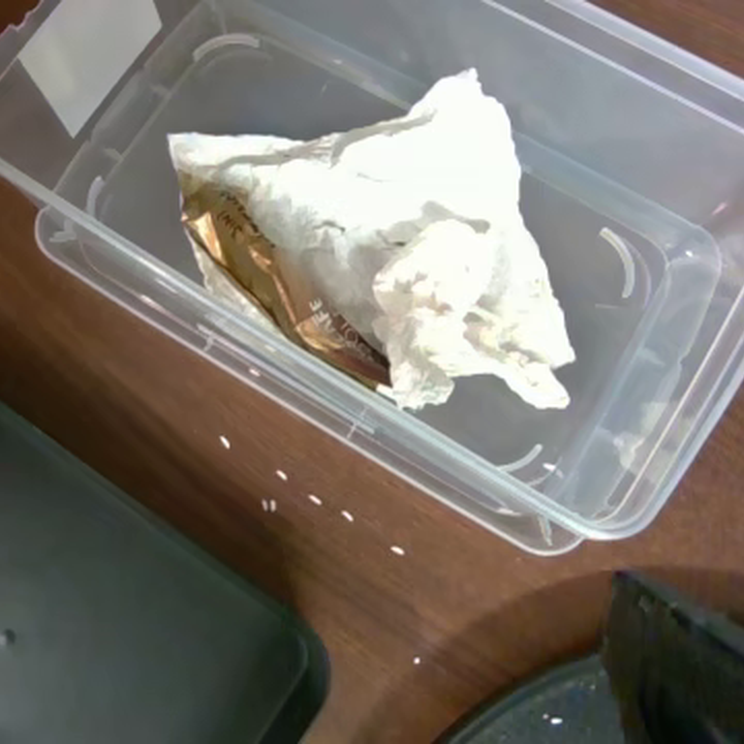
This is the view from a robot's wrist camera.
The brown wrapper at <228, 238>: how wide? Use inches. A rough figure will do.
1 in
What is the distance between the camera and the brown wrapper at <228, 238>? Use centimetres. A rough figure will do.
34 cm
